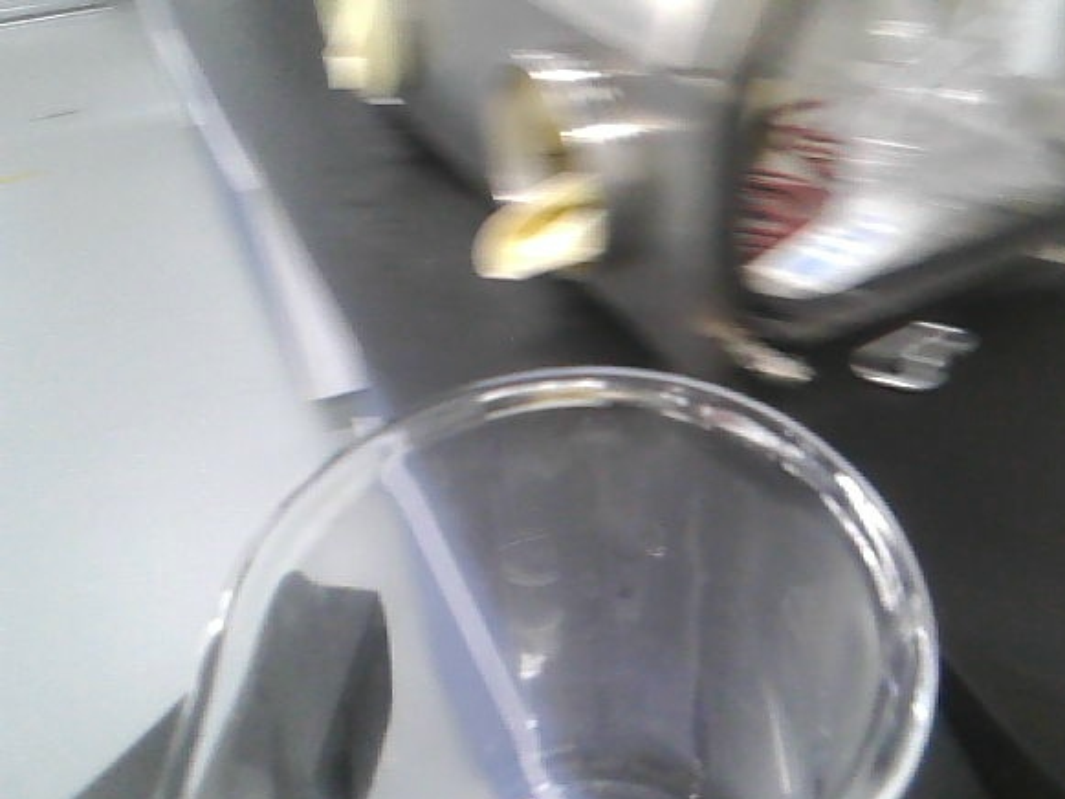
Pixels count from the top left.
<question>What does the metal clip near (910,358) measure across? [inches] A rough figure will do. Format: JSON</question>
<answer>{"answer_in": 3}</answer>
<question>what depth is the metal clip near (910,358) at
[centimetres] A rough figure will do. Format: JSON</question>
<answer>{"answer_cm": 66}</answer>
